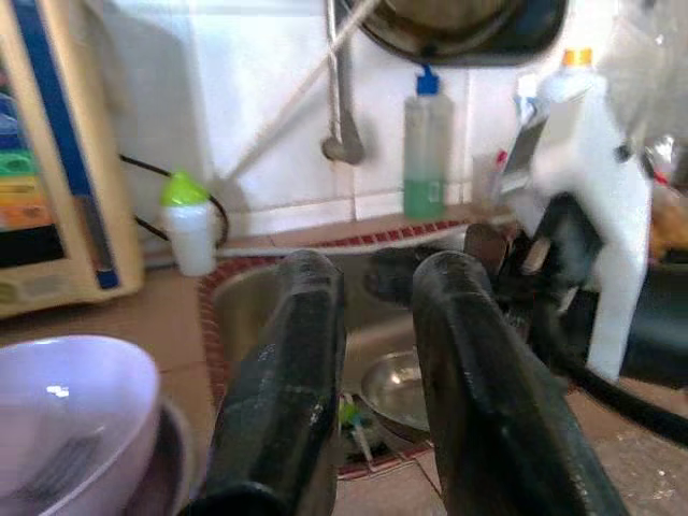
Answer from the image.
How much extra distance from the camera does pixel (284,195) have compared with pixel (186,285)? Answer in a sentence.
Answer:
Relative to the camera, pixel (284,195) is deeper than pixel (186,285) by 134 mm.
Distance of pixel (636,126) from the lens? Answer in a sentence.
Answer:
Judging by eye, pixel (636,126) is 703 mm from the camera.
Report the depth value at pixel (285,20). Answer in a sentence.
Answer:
From the lens, pixel (285,20) is about 525 mm away.
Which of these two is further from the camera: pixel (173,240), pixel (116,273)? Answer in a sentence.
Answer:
Of pixel (173,240) and pixel (116,273), the more remote from the camera is pixel (173,240).
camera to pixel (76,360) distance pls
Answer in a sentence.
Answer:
The picture puts pixel (76,360) at a depth of 255 mm.
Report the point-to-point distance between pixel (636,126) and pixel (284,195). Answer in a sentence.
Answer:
Going straight from pixel (636,126) to pixel (284,195) covers 586 mm.
